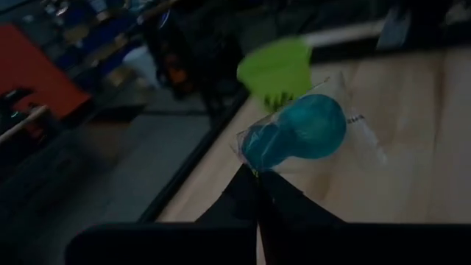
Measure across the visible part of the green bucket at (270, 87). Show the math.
Real span ≈ 12.9 cm
Edges: (249, 90), (310, 53)
Apparent span = sqrt((310 - 249)^2 + (90 - 53)^2) = 71 px
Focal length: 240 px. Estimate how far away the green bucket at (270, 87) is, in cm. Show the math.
Depth = focal length * real span / apparent span = 240 * 12.9 / 71 = 43.6 cm
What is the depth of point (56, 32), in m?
4.075
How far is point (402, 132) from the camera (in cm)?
35.5
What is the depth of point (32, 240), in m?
2.148
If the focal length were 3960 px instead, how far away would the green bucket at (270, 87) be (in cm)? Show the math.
Depth = focal length * real span / apparent span = 3960 * 12.9 / 71 = 719.5 cm
